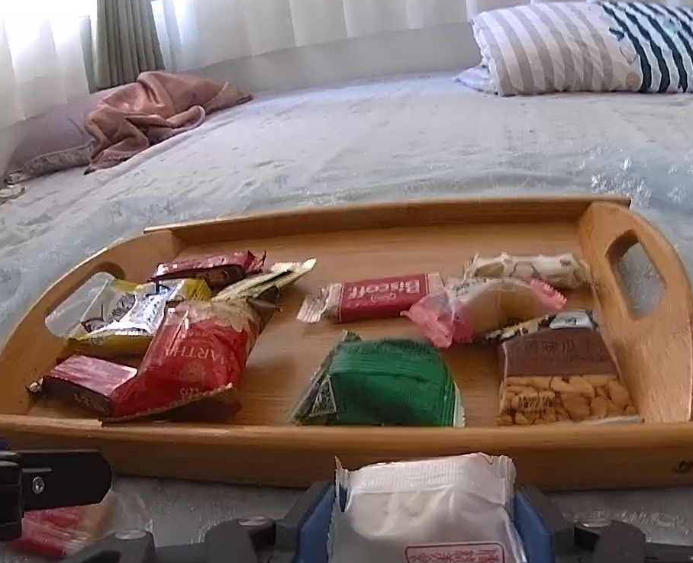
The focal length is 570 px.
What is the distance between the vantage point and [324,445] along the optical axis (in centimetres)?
18.4

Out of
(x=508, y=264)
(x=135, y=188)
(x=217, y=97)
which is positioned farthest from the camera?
(x=217, y=97)

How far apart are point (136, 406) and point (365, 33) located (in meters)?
1.58

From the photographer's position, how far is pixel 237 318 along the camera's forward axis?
0.26 metres

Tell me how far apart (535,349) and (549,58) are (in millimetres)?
1011

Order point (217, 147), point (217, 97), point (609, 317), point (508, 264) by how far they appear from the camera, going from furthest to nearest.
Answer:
1. point (217, 97)
2. point (217, 147)
3. point (508, 264)
4. point (609, 317)

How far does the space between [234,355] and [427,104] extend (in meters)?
0.89

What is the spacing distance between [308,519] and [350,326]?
186 millimetres

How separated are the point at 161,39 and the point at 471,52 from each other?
0.96 m

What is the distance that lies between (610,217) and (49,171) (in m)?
1.29

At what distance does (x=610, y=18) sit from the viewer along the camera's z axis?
111.4 cm

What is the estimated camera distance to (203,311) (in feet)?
0.83

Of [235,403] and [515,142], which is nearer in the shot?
[235,403]

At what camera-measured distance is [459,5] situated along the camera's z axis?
58.66 inches

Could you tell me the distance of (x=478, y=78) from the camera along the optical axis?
1.18 metres

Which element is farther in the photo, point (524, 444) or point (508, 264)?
point (508, 264)

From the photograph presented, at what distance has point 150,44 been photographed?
161.4cm

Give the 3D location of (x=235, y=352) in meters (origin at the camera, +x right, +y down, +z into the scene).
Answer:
(-0.048, 0.030, 0.242)

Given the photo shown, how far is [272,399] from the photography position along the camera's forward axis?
0.799ft

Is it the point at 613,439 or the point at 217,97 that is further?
the point at 217,97

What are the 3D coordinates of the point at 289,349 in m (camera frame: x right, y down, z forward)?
(-0.028, 0.033, 0.279)

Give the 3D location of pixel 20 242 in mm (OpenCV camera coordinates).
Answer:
(-415, -62, 641)

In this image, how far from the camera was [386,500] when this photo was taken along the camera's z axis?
0.412 feet
